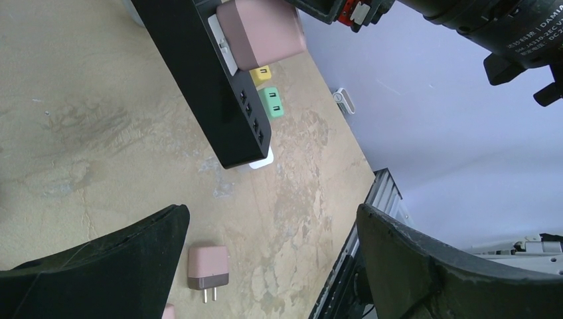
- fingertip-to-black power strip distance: 3 inches
